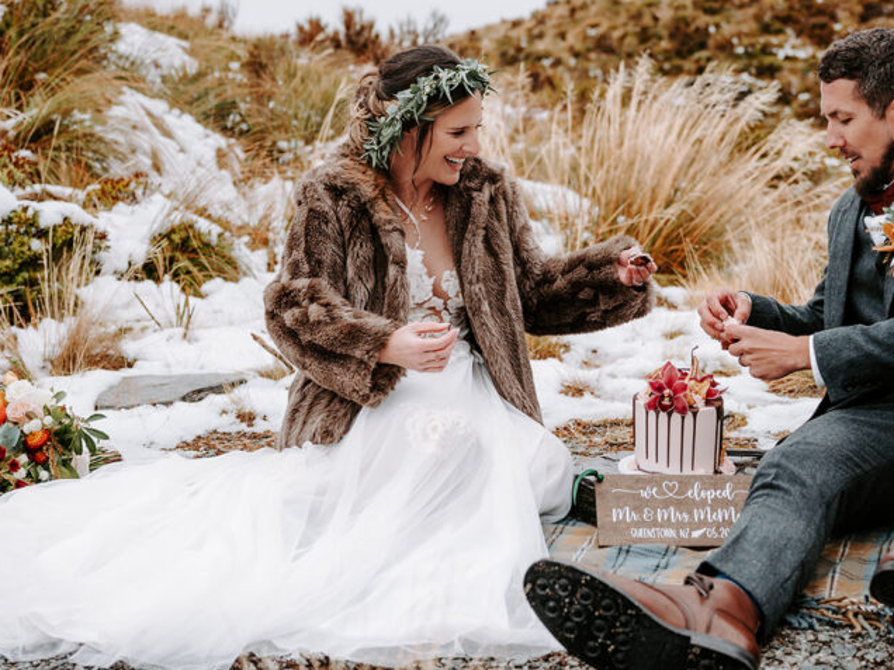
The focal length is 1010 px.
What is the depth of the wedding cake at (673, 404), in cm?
278.1
